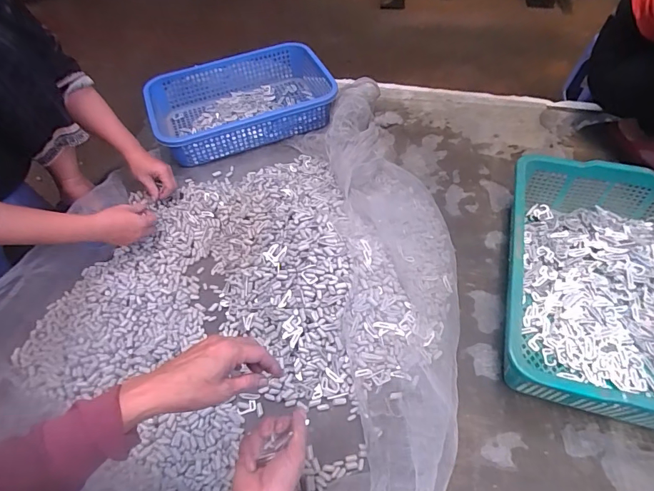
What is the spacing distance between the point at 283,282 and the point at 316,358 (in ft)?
0.461

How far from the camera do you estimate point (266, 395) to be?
65.6cm

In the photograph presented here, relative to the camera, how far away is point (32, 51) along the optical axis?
666mm

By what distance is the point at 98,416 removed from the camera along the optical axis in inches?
14.13

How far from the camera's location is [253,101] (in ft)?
3.680

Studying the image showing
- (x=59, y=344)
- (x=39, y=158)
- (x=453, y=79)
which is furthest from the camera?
(x=453, y=79)

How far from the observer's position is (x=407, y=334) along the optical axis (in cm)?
68.3

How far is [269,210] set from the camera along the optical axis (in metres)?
0.803

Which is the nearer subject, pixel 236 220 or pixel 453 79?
pixel 236 220

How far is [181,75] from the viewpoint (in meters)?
1.077

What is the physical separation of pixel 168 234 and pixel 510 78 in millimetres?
1335

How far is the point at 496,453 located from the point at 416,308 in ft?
0.805

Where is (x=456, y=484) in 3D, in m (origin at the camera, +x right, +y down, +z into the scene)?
(0.185, 0.342, 0.578)

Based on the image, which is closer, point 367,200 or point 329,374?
point 329,374

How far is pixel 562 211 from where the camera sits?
0.866m

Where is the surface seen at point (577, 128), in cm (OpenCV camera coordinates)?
(64.7, -30.1, 104.4)

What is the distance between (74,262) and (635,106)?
1.232 m

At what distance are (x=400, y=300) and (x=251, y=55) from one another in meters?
0.820

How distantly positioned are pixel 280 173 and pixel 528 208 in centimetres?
55.4

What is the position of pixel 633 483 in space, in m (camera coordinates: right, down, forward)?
(0.435, 0.338, 0.574)

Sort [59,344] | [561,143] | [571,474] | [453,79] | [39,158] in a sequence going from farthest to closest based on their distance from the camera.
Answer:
[453,79] → [561,143] → [39,158] → [59,344] → [571,474]

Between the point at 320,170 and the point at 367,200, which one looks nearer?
the point at 367,200

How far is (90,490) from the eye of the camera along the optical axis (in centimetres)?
52.8
